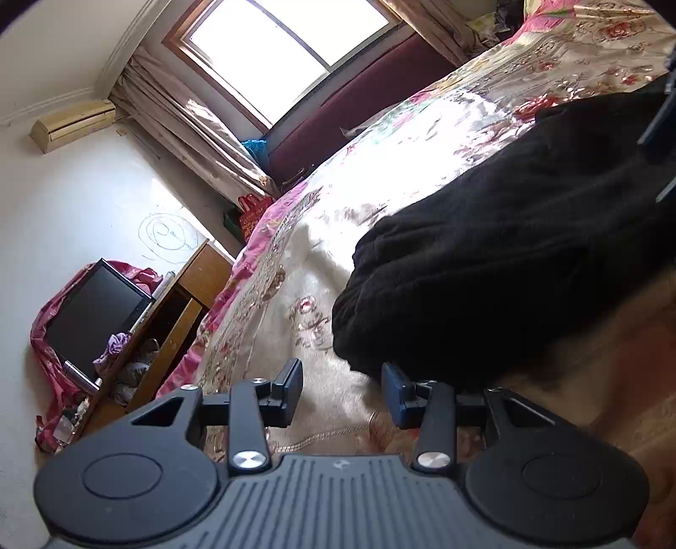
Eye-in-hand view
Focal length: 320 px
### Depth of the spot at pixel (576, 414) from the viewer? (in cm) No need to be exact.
~11 centimetres

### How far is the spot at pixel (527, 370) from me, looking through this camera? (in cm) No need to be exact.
~15 centimetres

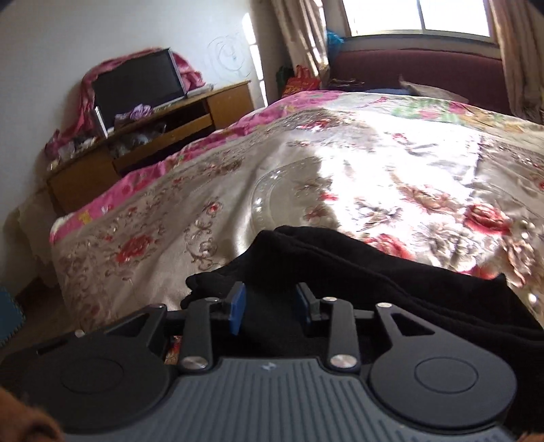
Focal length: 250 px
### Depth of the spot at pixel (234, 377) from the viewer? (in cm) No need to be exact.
~5 centimetres

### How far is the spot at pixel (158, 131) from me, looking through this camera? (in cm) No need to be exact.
~123 centimetres

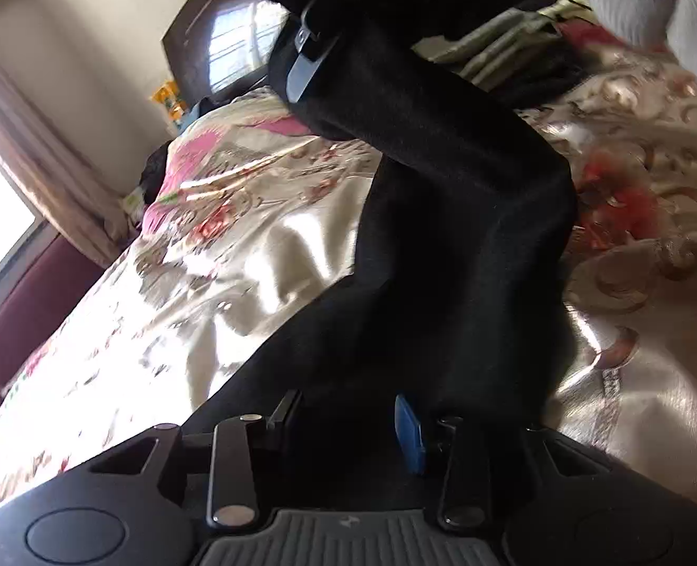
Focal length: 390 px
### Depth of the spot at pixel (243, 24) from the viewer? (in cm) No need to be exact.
~91 centimetres

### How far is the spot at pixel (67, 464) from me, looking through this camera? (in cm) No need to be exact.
~31 centimetres

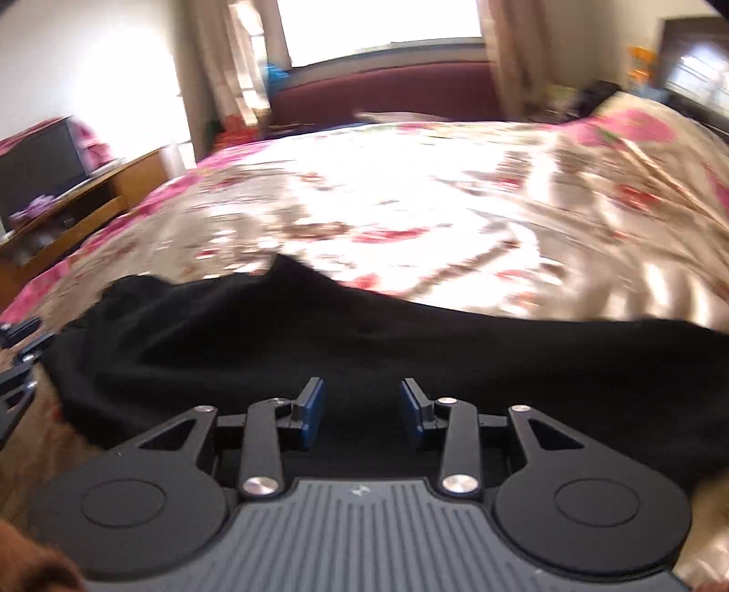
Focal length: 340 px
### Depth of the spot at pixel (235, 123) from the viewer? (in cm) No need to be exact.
~206 centimetres

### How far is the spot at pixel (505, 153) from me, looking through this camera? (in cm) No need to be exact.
~68 centimetres

